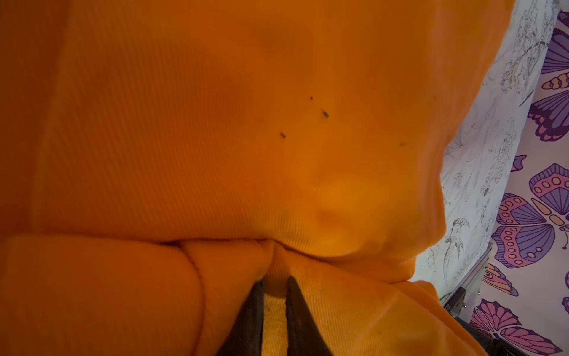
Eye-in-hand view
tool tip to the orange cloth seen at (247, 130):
70 mm
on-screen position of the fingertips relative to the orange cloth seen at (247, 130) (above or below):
below
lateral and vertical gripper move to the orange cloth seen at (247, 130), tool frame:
11 mm left, then 67 mm up
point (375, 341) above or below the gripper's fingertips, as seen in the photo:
below
